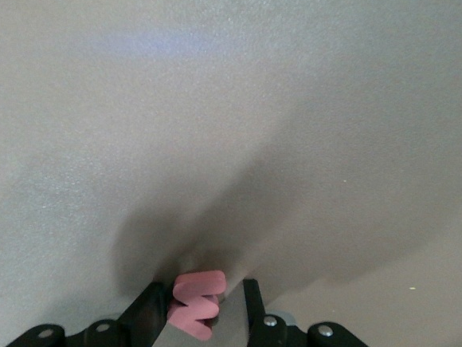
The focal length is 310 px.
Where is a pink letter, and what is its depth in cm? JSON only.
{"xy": [196, 305], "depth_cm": 14.5}
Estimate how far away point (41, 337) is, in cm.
10.5
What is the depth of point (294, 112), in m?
0.134
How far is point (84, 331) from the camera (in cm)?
11.6
